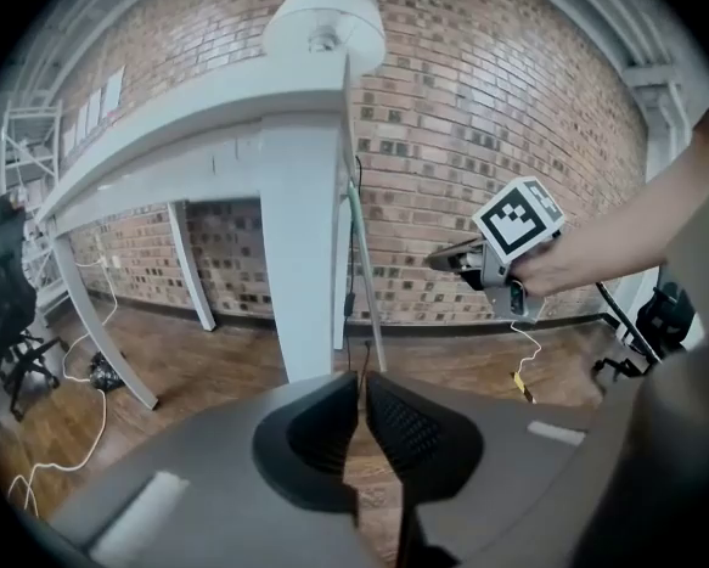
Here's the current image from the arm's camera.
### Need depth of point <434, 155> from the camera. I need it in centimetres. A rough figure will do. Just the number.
57

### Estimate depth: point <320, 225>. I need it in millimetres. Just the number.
117

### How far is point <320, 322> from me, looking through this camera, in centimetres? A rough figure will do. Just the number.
15

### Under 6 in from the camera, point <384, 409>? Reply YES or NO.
YES

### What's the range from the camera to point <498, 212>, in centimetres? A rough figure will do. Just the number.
15

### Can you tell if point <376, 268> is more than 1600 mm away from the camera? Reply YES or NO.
NO

